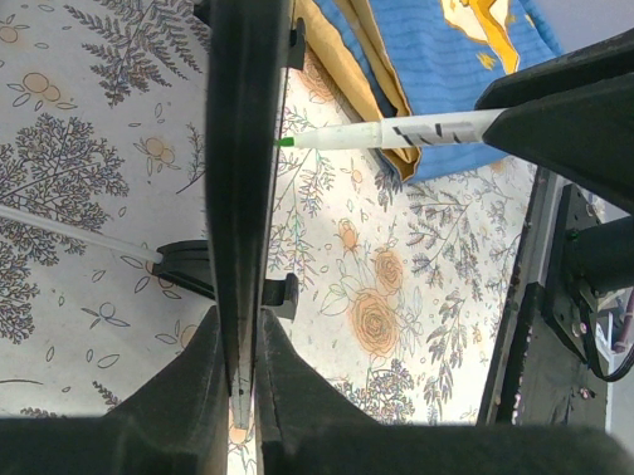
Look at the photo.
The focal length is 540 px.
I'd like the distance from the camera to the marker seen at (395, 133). I'd say 7.2 in.
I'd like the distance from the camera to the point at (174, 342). I'd say 9.1 in.
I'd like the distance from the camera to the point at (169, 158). I'd say 10.3 in.
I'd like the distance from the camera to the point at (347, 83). I'd say 14.6 in.
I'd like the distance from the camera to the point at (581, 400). I'd say 18.6 in.
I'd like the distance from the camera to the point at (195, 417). I'd say 2.9 in.
